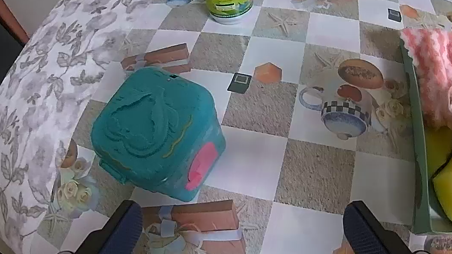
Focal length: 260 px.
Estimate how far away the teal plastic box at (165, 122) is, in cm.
17.7
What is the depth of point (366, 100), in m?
0.250
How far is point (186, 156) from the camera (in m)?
0.169
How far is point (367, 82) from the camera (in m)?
0.259
